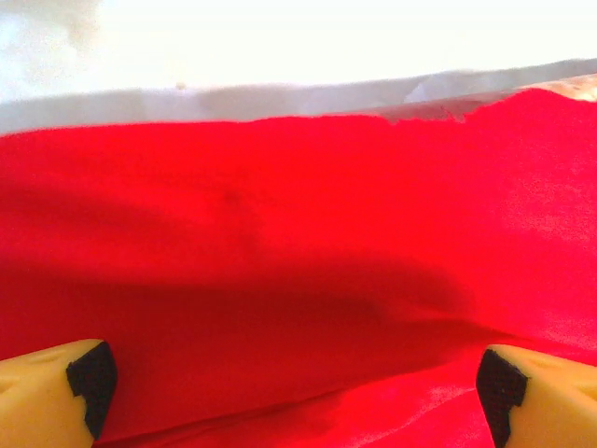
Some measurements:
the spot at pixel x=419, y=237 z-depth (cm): 12.2
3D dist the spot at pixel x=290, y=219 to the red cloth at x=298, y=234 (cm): 0.5
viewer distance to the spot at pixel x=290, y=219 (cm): 11.2
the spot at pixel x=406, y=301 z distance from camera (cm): 12.1
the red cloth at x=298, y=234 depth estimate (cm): 11.1
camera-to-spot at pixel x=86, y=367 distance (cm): 8.4
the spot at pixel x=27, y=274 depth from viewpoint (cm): 9.5
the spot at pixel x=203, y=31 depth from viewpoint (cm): 11.6
